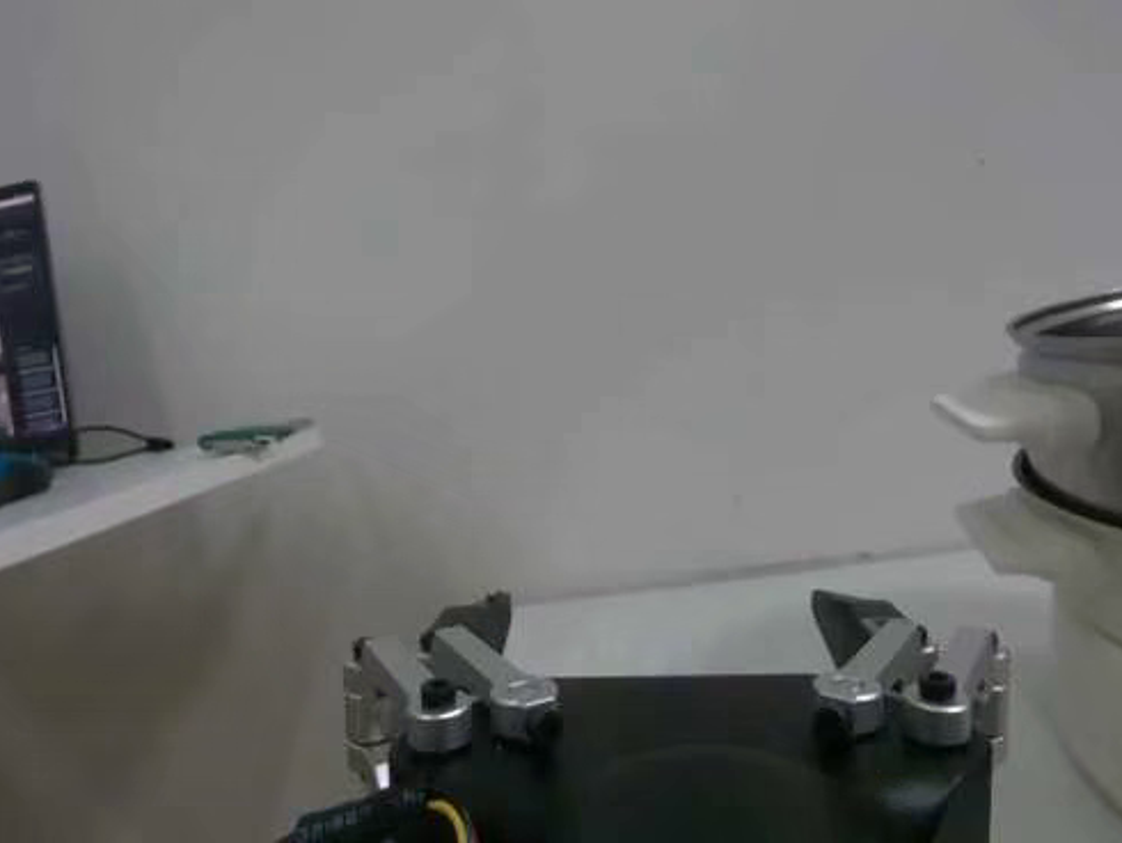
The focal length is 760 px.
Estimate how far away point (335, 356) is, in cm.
71.5
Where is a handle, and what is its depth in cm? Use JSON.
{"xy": [1013, 408], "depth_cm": 30.9}
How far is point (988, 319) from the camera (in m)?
0.632
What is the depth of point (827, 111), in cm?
62.0
